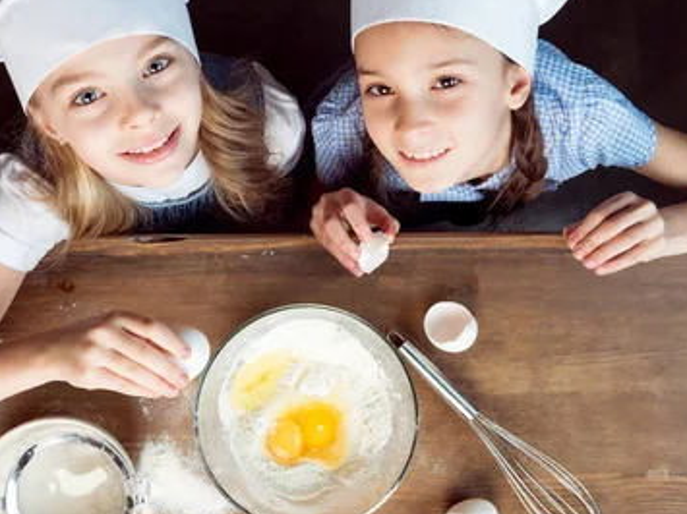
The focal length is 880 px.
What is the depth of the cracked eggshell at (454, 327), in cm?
105.3
